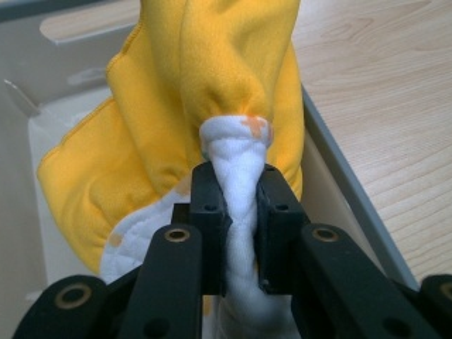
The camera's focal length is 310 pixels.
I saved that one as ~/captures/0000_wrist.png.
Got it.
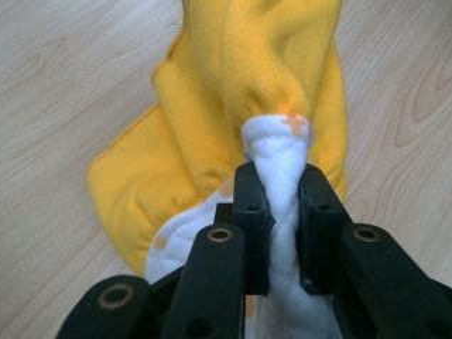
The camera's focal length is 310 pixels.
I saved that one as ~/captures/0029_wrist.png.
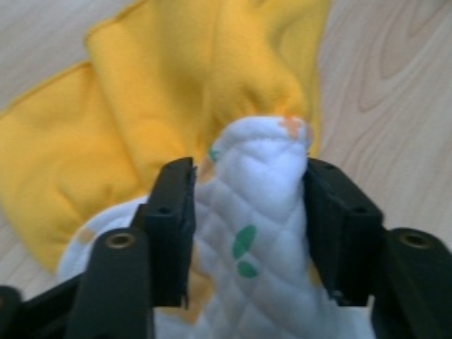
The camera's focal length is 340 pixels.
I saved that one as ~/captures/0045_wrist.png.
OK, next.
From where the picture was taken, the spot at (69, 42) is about 19.5 centimeters away.
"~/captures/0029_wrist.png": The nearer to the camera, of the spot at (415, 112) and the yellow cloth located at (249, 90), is the yellow cloth located at (249, 90).
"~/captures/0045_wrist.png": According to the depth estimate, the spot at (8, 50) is 19.0 centimeters from the camera.
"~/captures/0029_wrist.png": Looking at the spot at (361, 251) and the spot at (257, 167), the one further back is the spot at (257, 167).
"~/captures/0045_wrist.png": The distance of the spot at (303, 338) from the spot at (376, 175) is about 12.3 centimeters.
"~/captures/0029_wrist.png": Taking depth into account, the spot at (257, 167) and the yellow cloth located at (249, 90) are 2.4 centimeters apart.
